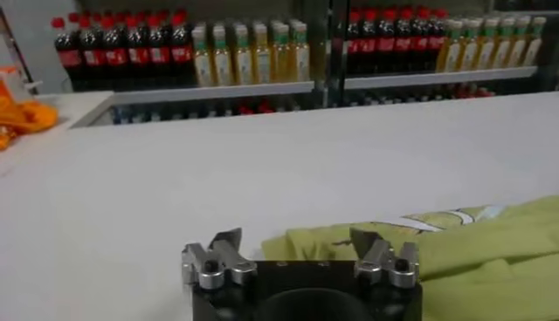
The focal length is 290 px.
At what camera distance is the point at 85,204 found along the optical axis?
0.350 m

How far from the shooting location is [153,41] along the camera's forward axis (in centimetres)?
95.4

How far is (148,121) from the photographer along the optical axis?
1.139 meters

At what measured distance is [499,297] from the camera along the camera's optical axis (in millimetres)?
233

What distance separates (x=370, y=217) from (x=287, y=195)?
0.101m

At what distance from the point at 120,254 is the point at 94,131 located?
356 mm

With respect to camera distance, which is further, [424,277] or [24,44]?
[24,44]

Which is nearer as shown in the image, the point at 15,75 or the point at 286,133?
the point at 286,133

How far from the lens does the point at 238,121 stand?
569mm

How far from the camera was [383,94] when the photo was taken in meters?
1.377

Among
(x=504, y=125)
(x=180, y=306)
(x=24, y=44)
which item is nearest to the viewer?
(x=180, y=306)

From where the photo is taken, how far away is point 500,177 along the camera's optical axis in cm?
38.6

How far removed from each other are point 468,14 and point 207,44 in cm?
118.7

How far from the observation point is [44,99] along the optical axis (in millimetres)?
738

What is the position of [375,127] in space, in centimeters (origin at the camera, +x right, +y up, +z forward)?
(17.7, 6.9, 53.4)

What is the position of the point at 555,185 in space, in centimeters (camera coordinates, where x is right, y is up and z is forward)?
(35.6, -2.6, 36.8)

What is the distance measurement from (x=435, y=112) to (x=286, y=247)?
19.09 inches

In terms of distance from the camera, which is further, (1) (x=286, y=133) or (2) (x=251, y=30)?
(2) (x=251, y=30)

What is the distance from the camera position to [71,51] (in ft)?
3.023

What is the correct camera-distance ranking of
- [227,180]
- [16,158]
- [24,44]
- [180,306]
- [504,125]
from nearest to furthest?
[180,306] → [227,180] → [16,158] → [504,125] → [24,44]

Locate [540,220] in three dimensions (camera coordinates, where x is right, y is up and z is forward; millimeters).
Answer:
(284, -60, 311)

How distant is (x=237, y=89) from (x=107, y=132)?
0.584 meters

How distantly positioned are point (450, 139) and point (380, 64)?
0.749 metres
